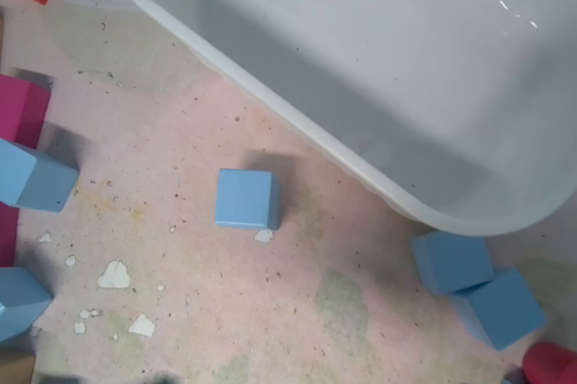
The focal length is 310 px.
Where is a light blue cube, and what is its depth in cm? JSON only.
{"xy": [31, 181], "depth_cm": 17.7}
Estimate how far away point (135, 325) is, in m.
0.194
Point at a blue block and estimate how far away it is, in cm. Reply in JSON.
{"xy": [248, 189], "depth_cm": 16.7}
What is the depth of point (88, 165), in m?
0.204
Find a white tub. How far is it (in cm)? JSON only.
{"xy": [459, 67], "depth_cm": 19.4}
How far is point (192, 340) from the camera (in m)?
0.192
